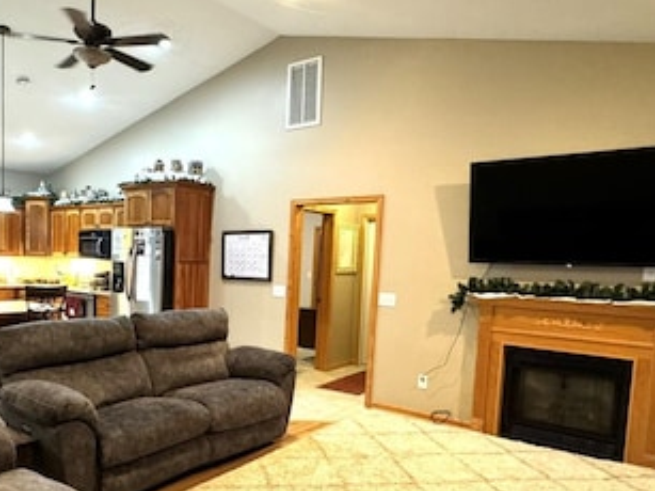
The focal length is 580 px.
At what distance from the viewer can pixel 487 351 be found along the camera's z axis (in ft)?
16.7

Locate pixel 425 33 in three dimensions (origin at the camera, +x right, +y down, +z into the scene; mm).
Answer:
(737, -1749, 5340)

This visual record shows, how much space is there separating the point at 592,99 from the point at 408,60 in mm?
1518

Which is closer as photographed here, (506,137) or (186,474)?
(186,474)

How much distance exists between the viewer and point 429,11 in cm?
473

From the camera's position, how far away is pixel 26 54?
547 cm

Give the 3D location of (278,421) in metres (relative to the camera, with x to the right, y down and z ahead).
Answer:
(-0.37, 1.27, 4.05)

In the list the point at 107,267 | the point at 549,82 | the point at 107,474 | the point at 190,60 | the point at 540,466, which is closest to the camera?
the point at 107,474

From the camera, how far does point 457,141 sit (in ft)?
17.6

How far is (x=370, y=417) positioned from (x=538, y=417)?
4.31 feet

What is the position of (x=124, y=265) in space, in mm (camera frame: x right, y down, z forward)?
(-2639, 262, 7083)

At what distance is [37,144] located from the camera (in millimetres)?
7883

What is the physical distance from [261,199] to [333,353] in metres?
2.27

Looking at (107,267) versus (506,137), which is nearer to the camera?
(506,137)

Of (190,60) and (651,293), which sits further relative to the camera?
(190,60)

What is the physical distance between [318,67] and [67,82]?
9.16ft

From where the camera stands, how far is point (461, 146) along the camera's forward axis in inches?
210

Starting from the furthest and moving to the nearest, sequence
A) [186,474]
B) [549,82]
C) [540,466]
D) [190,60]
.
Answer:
[190,60] → [549,82] → [540,466] → [186,474]

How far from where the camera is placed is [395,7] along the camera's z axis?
186 inches

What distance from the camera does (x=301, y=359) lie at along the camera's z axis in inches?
303

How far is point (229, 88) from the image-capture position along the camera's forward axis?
22.4 feet

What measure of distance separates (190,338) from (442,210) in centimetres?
254

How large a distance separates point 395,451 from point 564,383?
1492 mm
